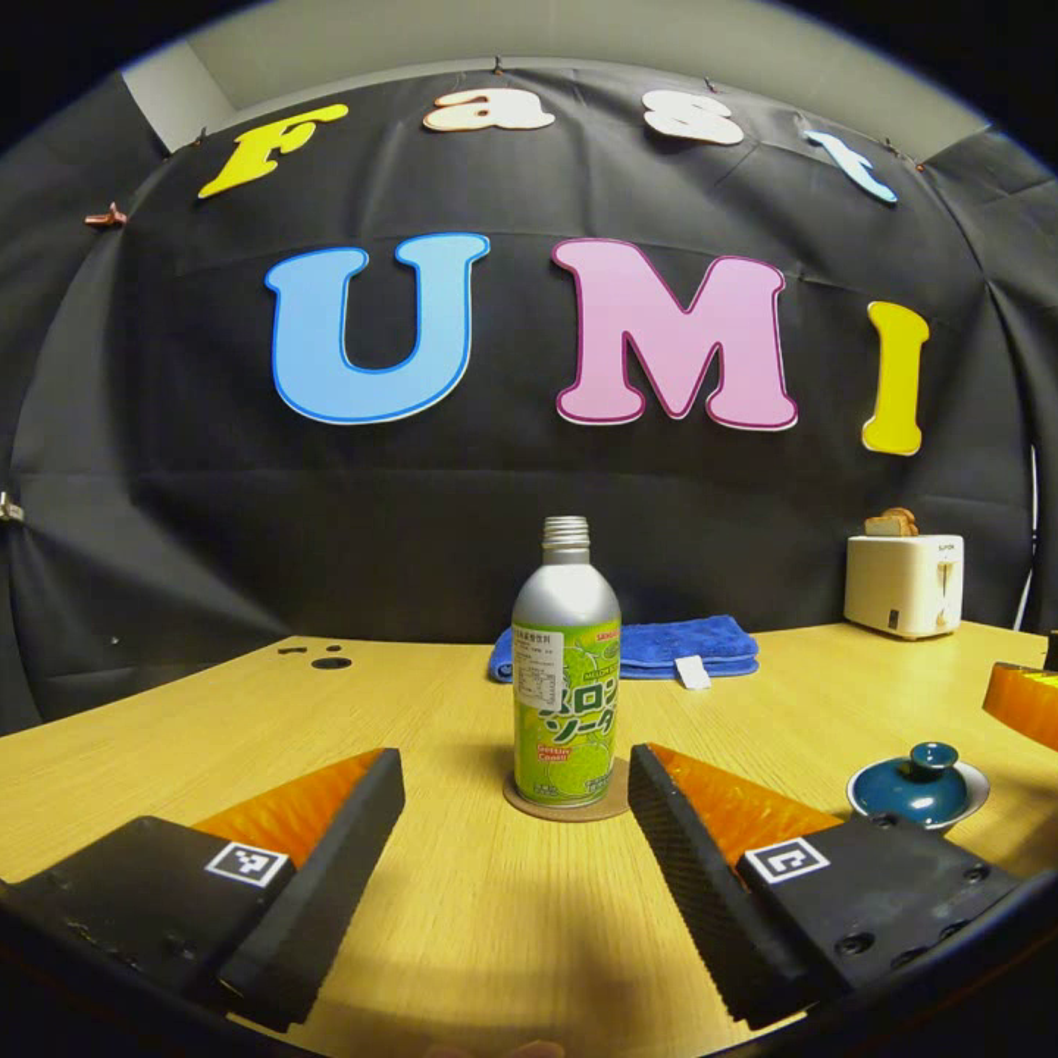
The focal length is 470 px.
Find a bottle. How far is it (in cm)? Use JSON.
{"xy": [563, 622], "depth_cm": 24.0}
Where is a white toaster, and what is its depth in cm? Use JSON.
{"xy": [902, 567], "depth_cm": 49.8}
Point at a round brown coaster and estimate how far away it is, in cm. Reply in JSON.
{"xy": [609, 805], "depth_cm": 24.1}
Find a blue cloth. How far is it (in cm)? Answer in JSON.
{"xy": [713, 637], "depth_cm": 55.5}
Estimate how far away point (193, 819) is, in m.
0.191
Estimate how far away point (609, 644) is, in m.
0.246
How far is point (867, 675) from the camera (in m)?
0.403
